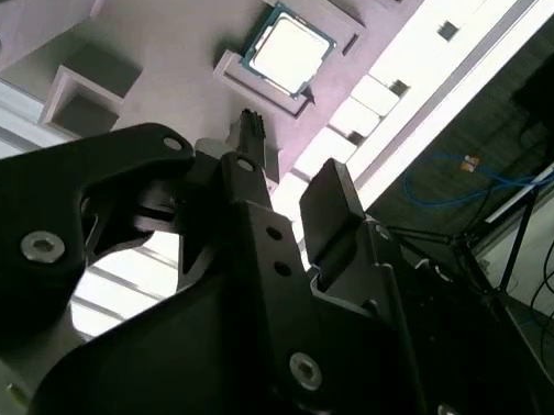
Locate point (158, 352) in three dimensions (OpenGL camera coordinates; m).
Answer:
(-0.018, -0.022, -0.066)

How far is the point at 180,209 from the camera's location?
0.372ft

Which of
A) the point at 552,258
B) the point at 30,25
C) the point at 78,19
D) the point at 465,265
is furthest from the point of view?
the point at 552,258

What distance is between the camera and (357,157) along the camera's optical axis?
288mm

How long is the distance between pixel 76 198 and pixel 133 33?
178 millimetres

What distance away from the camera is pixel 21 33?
0.469ft

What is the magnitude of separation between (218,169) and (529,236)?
1377 mm

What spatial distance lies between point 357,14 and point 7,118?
0.719 feet

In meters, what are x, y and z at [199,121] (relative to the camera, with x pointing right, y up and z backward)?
(-0.047, 0.052, -0.260)

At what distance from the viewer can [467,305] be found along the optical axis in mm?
116

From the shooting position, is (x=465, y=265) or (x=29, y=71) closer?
(x=29, y=71)

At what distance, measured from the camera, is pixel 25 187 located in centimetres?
7.7

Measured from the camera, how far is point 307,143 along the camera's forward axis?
0.273m

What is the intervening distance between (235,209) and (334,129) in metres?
0.188

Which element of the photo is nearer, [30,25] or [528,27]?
[30,25]

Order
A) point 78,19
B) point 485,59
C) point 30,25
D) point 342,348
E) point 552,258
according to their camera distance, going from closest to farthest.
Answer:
point 342,348 → point 30,25 → point 78,19 → point 485,59 → point 552,258

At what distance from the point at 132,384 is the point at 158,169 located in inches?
2.26

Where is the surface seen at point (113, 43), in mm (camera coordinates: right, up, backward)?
(-90, 90, -231)

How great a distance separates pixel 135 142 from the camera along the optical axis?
106mm

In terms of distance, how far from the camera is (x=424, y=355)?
0.277 feet

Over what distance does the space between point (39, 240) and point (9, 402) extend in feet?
0.078

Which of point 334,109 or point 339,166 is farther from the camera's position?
point 334,109

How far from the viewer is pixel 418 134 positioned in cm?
27.8
